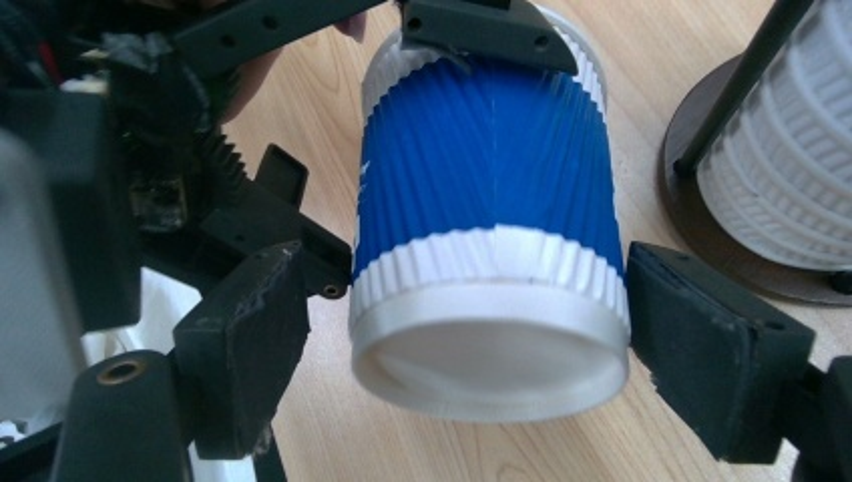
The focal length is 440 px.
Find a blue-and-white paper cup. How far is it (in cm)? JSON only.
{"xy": [489, 322], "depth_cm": 7.2}
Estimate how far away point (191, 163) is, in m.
0.095
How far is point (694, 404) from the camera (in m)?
0.084
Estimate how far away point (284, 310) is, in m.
0.092
